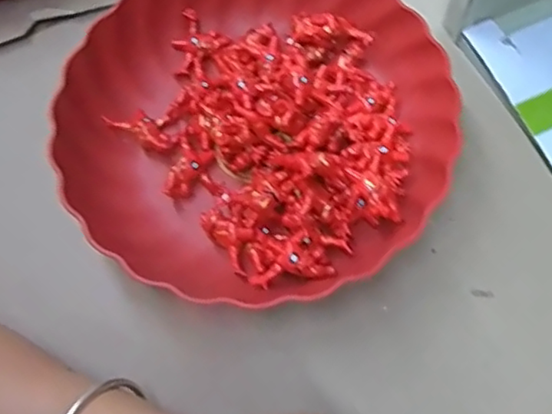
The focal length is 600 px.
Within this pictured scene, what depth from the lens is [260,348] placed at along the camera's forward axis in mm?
366

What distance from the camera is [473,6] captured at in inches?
15.79

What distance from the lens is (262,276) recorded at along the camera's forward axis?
1.162 feet

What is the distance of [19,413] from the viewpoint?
0.982ft

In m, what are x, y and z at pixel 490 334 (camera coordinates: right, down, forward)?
(0.130, 0.075, 0.360)

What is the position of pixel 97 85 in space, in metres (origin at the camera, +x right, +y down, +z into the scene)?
(-0.117, -0.082, 0.404)

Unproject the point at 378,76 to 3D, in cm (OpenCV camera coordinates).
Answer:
(7.6, -9.5, 42.5)

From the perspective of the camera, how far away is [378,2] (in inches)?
16.20

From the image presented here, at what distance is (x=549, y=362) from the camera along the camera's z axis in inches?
13.85

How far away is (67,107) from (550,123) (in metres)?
0.315

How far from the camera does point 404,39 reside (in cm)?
40.1

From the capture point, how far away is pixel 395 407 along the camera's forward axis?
1.146 feet

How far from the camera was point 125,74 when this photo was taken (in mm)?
416

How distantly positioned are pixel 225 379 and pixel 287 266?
0.247ft
